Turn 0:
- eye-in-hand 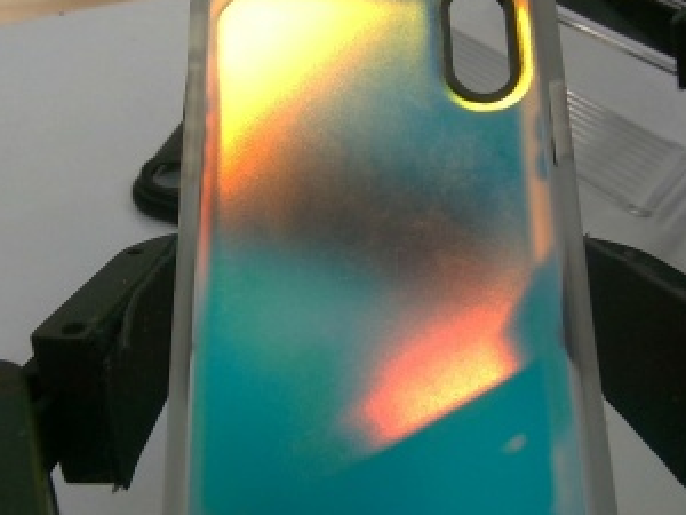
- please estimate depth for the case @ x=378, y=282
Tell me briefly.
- Roughly 3.2 in.
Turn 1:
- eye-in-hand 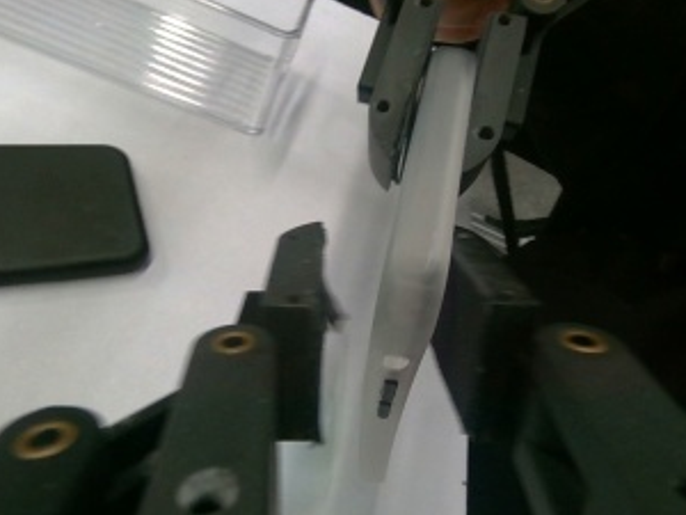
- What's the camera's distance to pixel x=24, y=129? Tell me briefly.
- Roughly 10.0 in.
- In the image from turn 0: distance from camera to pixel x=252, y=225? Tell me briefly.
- Its depth is about 3.2 in.
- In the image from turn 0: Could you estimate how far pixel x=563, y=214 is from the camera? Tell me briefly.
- I'd say 3.4 in.
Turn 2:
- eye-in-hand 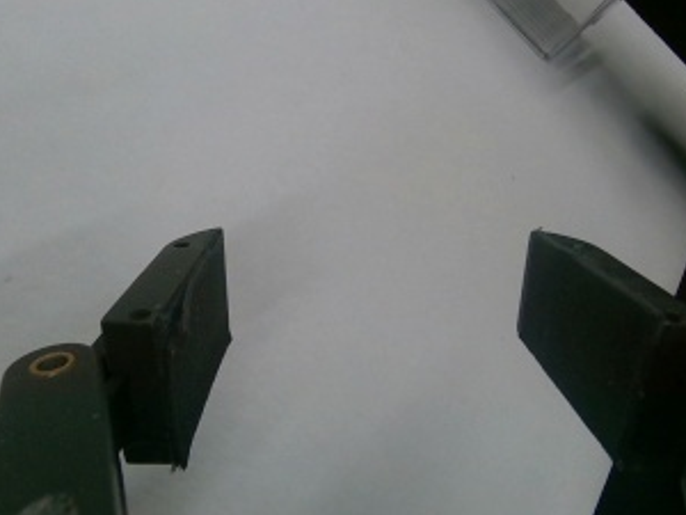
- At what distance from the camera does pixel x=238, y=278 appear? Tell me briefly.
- Around 6.5 in.
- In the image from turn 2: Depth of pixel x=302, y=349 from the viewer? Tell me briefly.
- 6.5 in.
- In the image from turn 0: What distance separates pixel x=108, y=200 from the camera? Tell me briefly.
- Pixel x=108, y=200 sits about 8.6 in away.
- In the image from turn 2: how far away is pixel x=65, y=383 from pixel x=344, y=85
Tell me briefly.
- approx 7.8 in
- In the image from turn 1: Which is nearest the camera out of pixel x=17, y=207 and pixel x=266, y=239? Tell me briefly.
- Closer: pixel x=17, y=207
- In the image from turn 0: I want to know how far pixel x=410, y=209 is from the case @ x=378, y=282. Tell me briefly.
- Around 0.5 in.
